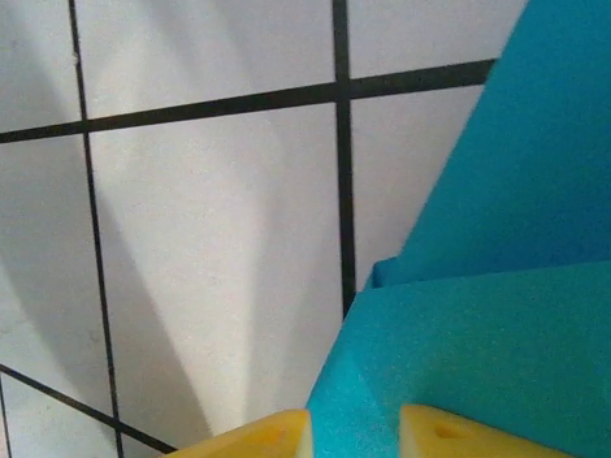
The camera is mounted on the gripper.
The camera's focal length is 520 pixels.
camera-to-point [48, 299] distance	19.9 centimeters.
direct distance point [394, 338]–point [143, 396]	11.2 centimeters.
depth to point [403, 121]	9.5 centimeters.
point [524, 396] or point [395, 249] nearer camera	Point [524, 396].
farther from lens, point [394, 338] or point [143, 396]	Point [143, 396].
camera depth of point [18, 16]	18.5 centimeters.
